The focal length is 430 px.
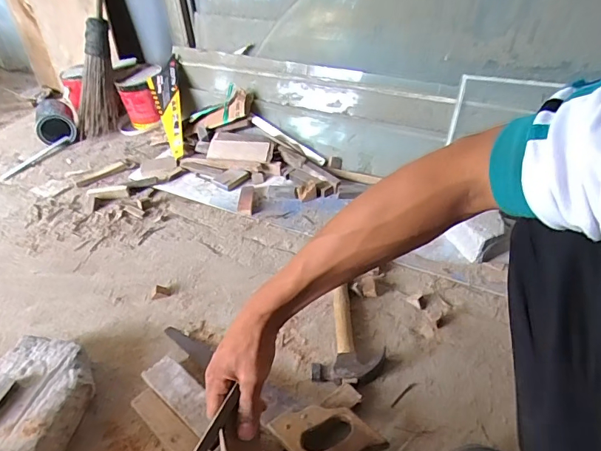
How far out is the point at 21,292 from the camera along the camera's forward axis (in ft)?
2.97

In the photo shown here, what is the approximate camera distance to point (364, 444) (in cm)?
57.8

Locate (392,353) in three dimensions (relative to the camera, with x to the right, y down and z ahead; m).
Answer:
(0.156, 0.217, 0.735)

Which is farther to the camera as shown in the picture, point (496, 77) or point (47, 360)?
point (496, 77)

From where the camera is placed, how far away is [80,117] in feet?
4.53

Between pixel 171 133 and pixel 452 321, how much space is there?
89.6cm

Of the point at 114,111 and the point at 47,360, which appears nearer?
the point at 47,360

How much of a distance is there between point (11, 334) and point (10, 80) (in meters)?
1.60

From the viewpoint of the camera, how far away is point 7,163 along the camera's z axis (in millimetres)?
1307

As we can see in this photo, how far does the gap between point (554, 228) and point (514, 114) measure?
2.727 ft

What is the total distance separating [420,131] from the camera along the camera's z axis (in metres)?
1.07

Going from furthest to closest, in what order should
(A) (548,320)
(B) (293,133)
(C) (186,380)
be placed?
(B) (293,133)
(C) (186,380)
(A) (548,320)

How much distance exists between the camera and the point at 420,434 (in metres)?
0.63

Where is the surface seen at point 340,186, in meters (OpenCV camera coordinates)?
(0.097, -0.094, 1.051)

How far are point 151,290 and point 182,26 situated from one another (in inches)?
33.83

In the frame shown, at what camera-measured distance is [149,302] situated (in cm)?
85.8

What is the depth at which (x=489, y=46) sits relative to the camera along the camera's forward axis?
979 mm

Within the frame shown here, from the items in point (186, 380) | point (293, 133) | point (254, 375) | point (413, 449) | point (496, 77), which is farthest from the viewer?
point (293, 133)

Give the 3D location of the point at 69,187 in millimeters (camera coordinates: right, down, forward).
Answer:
(-626, -103, 1170)

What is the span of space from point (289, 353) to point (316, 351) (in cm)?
4.8

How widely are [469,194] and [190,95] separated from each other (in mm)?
1140

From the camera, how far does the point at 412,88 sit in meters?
1.08
